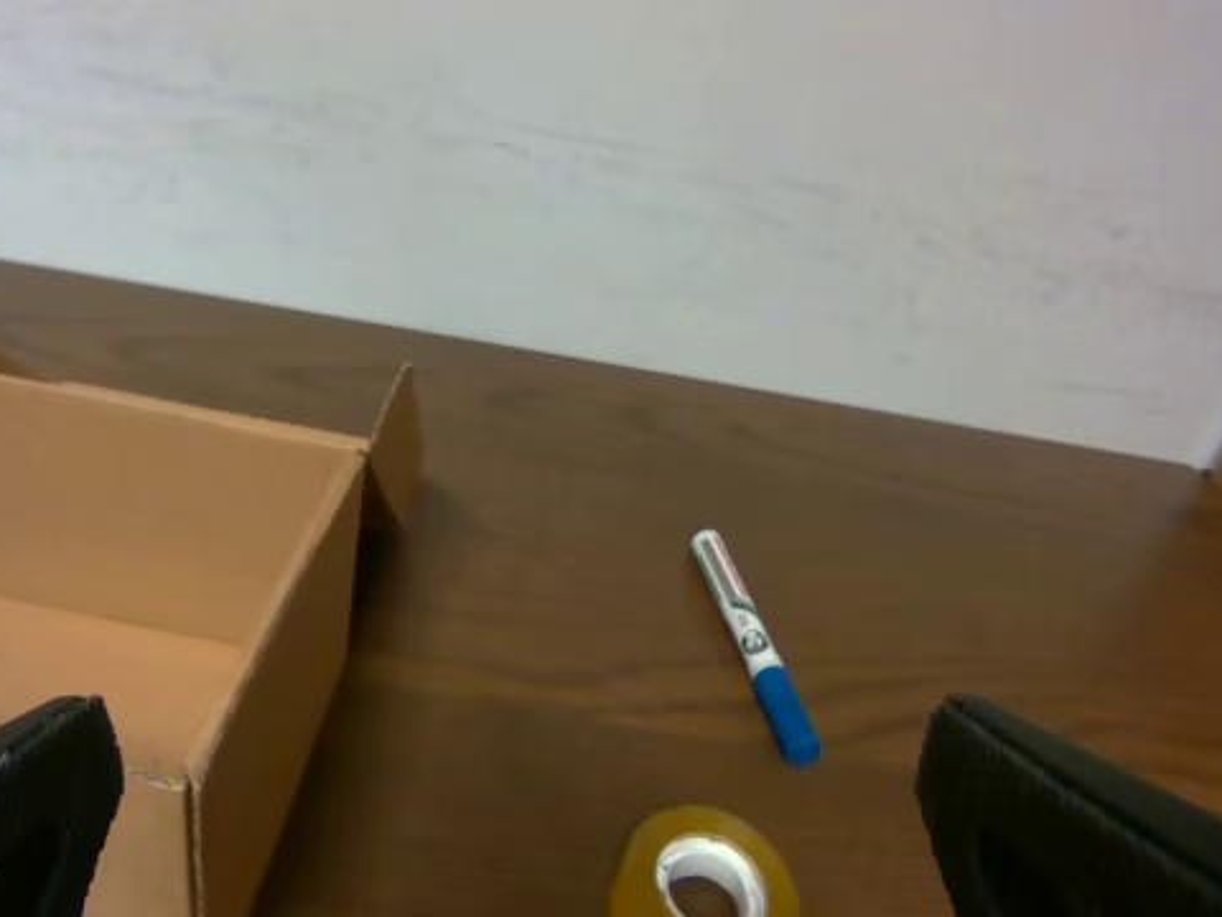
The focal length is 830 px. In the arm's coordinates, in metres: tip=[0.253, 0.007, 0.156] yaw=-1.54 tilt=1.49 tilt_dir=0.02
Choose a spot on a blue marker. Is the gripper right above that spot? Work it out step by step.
Blue marker: pixel (772, 683)
Where the gripper would land: below the picture
Error right in the picture ≈ 0.129 m
Error up in the picture ≈ 0.185 m
Picture right, in the arm's axes = (cos(yaw), sin(yaw)) = (cos(-1.54), sin(-1.54)) = (0.031, -1.000)
Picture up, in the arm's axes = (-sin(yaw), cos(yaw)) = (1.000, 0.031)
Move = error right * picture right + error up * picture up = 0.129 * (0.031, -1.000) + 0.185 * (1.000, 0.031) = (0.189, -0.123) m
New position = tip + move = (0.253, 0.007) + (0.189, -0.123) = (0.442, -0.116) m
Distance to move = sqrt(0.189^2 + (-0.123)^2) = 0.225 m
Lined up (within 0.02 m)? 0.225 >= 0.02, so no
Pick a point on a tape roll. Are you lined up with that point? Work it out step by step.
Tape roll: pixel (693, 841)
Where the gripper would land: below the picture
Error right in the picture ≈ 0.080 m
Error up in the picture ≈ 0.106 m
Picture right, in the arm's axes = (cos(yaw), sin(yaw)) = (cos(-1.54), sin(-1.54)) = (0.031, -1.000)
Picture up, in the arm's axes = (-sin(yaw), cos(yaw)) = (1.000, 0.031)
Move = error right * picture right + error up * picture up = 0.080 * (0.031, -1.000) + 0.106 * (1.000, 0.031) = (0.108, -0.077) m
New position = tip + move = (0.253, 0.007) + (0.108, -0.077) = (0.361, -0.070) m
Distance to move = sqrt(0.108^2 + (-0.077)^2) = 0.133 m
Lined up (within 0.02 m)? 0.133 >= 0.02, so no
